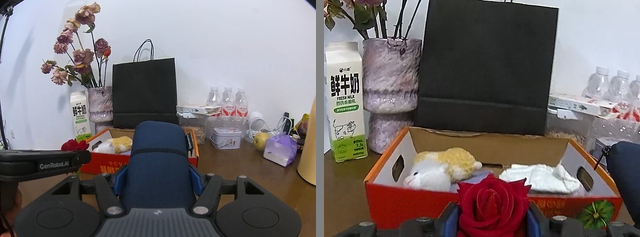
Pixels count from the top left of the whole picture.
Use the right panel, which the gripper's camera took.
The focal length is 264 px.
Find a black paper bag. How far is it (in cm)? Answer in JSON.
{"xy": [486, 67], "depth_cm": 48.2}
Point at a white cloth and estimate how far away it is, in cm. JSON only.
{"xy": [541, 177], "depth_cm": 35.4}
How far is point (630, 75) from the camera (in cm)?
60.9
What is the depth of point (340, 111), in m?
0.439
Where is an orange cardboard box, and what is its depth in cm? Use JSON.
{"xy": [409, 206], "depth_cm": 28.9}
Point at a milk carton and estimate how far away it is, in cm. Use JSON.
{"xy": [345, 106], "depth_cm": 44.2}
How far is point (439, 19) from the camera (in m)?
0.449
